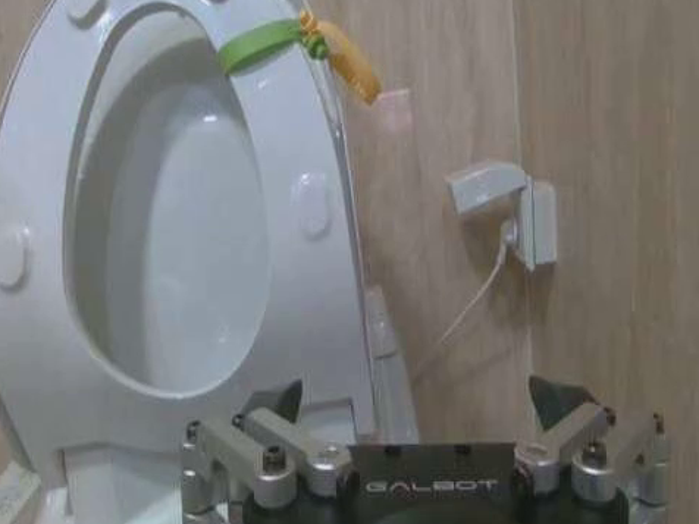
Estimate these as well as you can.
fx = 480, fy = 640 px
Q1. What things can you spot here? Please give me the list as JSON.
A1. ["toilet", "raised toilet seat", "green and orange strip tied to the seat", "wall outlet with a cover", "white cord", "wood-look wall", "robot gripper"]

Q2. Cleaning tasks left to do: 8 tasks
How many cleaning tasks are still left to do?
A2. There are 8 tasks left to do.

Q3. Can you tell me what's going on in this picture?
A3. A robot gripper is in front of a white toilet with its seat raised, beside a wood-look wall with a white outlet and a plugged-in cord.

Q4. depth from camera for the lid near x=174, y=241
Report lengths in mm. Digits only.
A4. 588

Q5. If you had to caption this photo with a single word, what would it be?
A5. Bathroom

